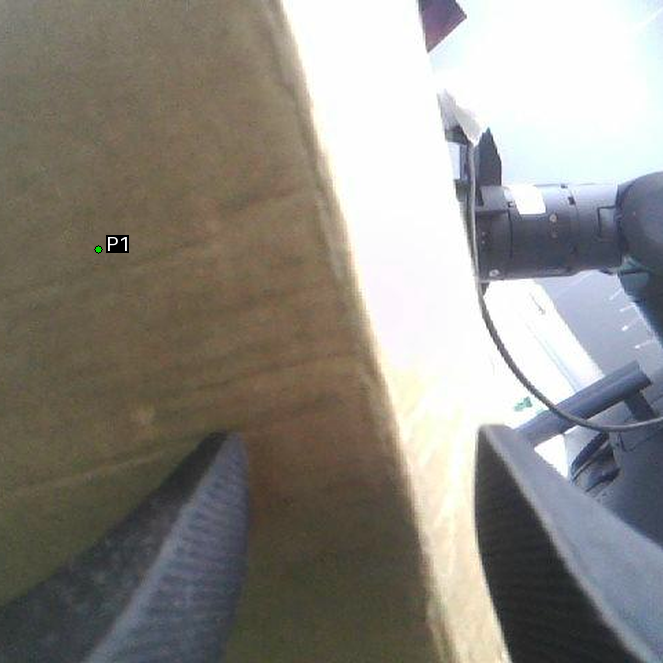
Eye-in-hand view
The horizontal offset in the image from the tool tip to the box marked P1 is 1.7in to the left.
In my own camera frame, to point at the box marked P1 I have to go up.
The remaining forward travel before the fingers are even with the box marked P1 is 0.3in.
